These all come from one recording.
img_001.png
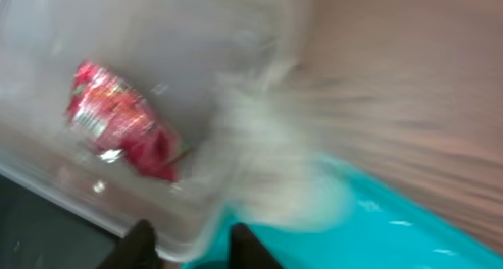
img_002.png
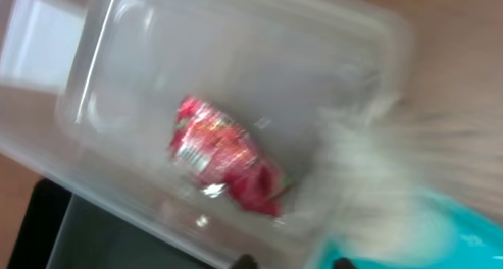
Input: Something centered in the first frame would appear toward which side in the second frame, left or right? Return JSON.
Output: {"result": "right"}
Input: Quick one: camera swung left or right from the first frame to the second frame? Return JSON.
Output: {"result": "left"}
